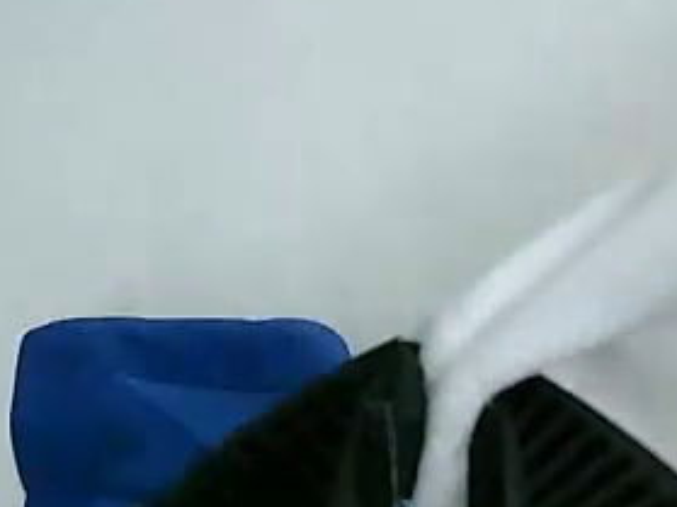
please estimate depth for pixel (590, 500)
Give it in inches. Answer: Roughly 4.1 in.
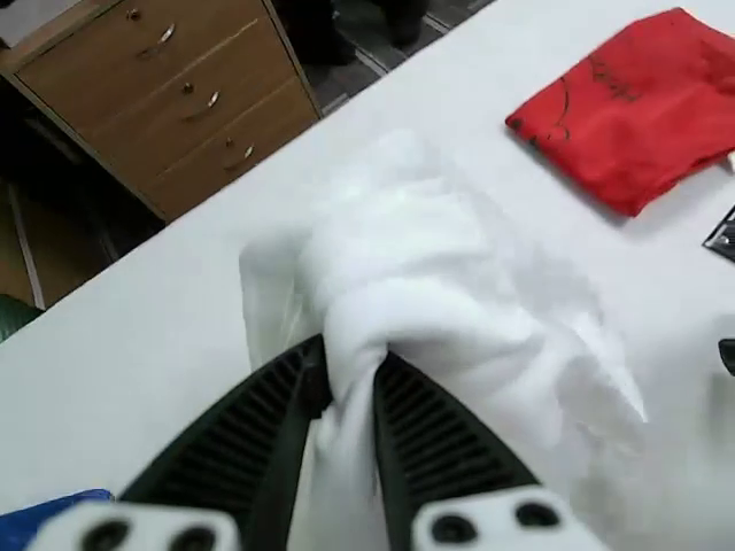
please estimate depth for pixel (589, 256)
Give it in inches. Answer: Roughly 14.7 in.
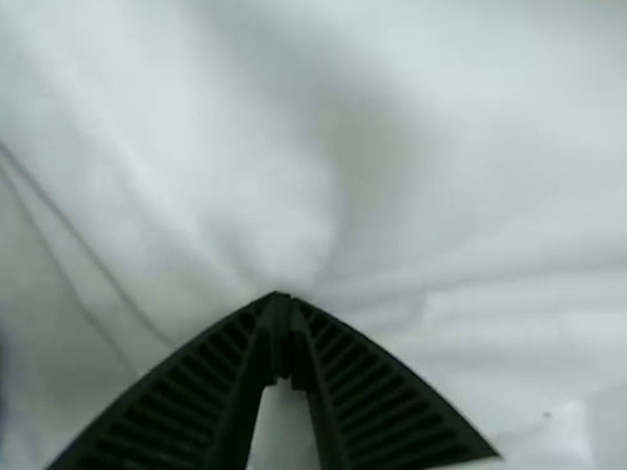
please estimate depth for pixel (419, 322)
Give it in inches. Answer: Roughly 5.5 in.
